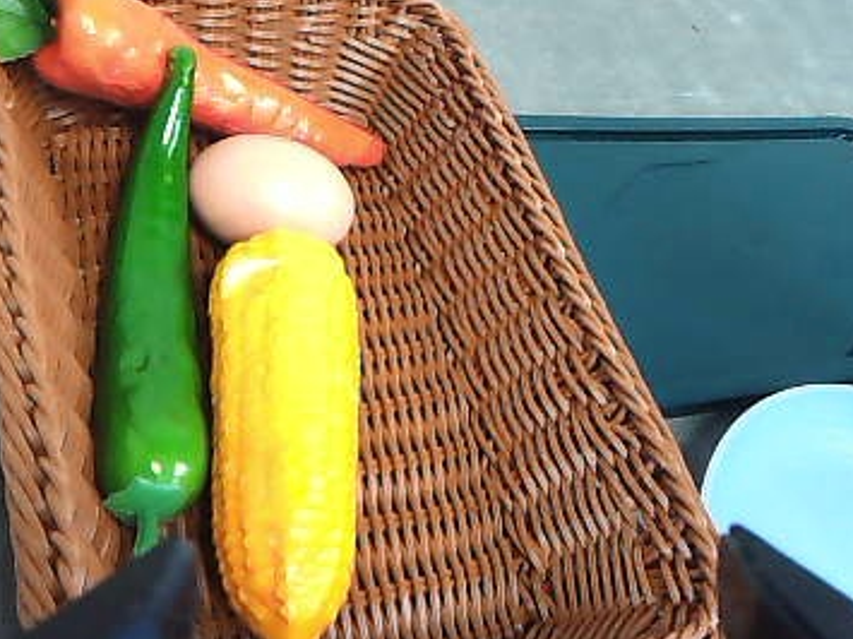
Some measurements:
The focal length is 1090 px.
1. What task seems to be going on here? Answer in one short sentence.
The gripper seems to be picking up food items from a basket or placing them in it.
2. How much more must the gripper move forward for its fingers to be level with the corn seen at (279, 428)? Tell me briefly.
Estimated 18.0 cm.
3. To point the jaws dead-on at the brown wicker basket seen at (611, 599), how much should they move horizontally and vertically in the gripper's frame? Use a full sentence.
The move is 4.7 cm to the right and 14.0 cm down.
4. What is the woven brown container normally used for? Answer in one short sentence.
It is normally used for holding or carrying things.
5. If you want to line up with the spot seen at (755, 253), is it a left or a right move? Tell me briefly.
I'm going with right.
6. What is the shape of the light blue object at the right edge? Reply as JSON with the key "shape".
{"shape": "round"}
